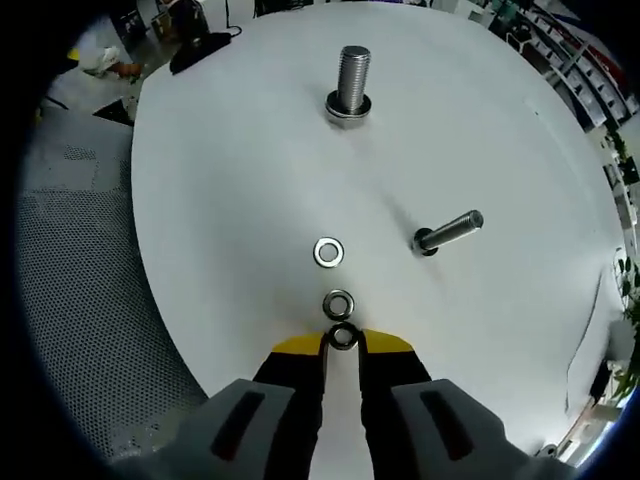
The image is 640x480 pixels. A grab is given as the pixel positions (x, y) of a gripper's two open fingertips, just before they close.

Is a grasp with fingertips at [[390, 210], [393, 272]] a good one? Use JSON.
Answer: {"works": false, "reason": "misses"}

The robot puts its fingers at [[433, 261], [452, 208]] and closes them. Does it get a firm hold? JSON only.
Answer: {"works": true}

